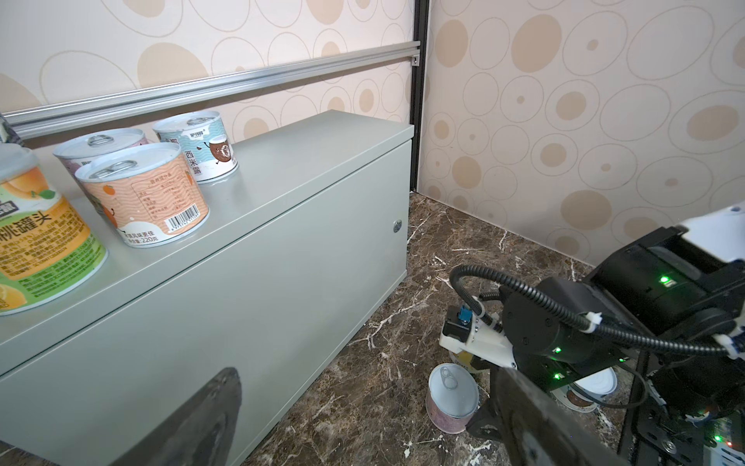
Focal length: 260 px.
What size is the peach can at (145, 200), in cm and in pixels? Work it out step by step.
True size ≈ 9.1 cm
Edge pixels: (122, 149), (165, 243)
Size in pixels = sqrt((165 - 122)^2 + (243 - 149)^2) = 103 px
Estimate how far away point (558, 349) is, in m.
0.227
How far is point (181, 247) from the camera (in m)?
0.228
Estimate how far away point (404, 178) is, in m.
0.491
